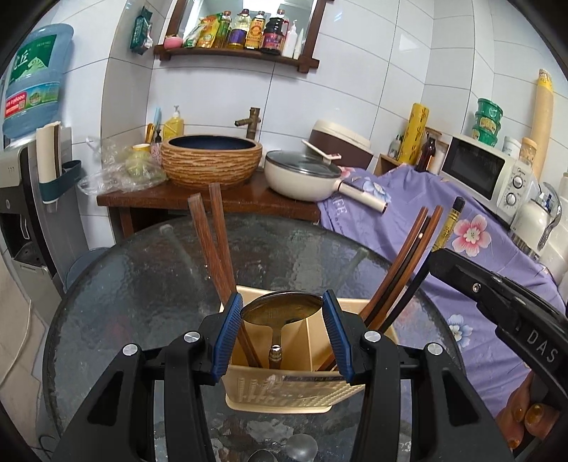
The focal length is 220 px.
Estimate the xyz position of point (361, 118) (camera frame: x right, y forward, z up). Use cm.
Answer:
(41.9, 99.5, 64.8)

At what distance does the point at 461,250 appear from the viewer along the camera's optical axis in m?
0.57

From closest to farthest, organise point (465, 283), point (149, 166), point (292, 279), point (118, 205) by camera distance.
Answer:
1. point (465, 283)
2. point (292, 279)
3. point (118, 205)
4. point (149, 166)

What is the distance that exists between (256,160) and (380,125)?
0.80 meters

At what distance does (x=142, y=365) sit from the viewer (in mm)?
61

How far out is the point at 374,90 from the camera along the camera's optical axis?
0.90 metres

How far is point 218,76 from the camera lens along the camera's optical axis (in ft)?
2.53

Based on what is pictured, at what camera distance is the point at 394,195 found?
32.94 inches

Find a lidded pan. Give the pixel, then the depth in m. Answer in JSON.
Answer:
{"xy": [302, 174], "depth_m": 0.663}

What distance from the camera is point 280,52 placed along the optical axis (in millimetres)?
681

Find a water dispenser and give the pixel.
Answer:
(21, 199)

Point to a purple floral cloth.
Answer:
(479, 231)

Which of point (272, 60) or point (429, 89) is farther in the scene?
point (429, 89)

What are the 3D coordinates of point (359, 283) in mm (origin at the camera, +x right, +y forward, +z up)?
(167, 454, -98)

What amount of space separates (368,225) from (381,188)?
156mm

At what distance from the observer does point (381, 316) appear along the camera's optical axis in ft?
0.57

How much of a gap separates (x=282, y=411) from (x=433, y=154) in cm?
113.1

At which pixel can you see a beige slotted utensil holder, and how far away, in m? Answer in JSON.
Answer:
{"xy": [280, 395], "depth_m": 0.153}

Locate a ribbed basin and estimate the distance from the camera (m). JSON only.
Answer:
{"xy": [211, 160], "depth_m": 0.601}

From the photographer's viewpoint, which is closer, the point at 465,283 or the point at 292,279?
the point at 465,283

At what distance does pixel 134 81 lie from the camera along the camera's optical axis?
55.8 centimetres

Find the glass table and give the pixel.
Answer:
[142,284]

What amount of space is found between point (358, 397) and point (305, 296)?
241 mm
